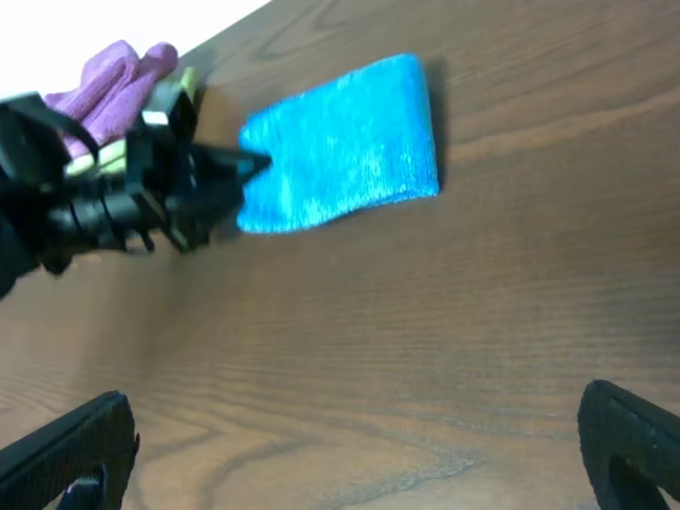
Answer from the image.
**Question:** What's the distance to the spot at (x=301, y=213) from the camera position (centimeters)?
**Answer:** Close to 35.7cm.

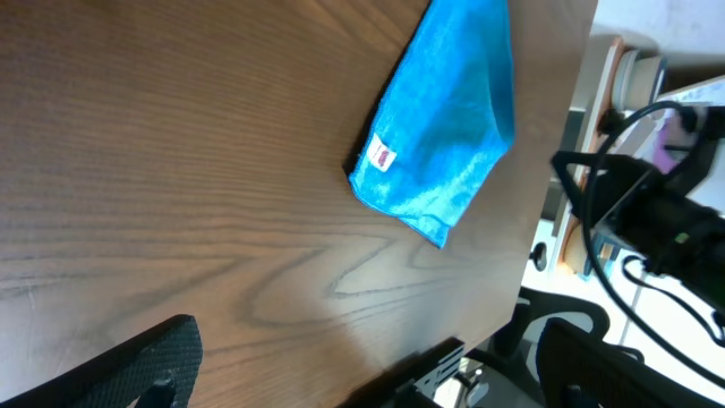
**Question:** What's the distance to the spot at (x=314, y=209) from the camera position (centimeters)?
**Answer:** Close to 31.5cm.

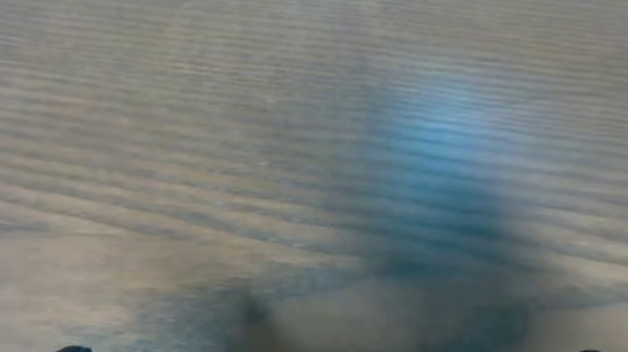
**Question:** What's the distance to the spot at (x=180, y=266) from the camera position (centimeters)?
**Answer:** Close to 18.6cm.

